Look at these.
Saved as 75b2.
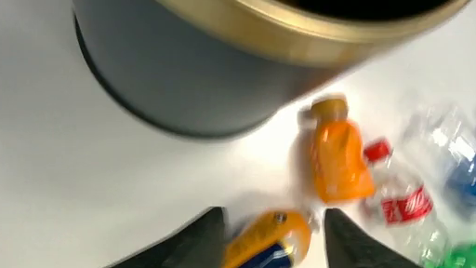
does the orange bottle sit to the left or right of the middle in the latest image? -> Right
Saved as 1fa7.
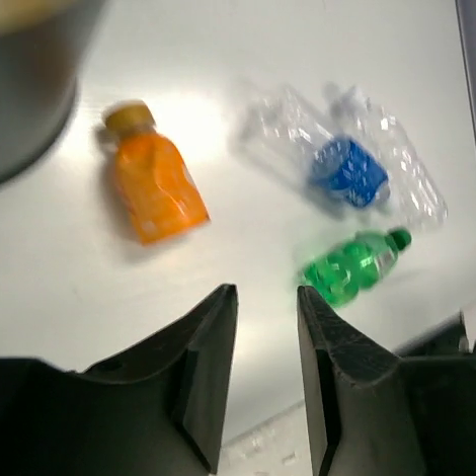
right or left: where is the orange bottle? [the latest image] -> Left
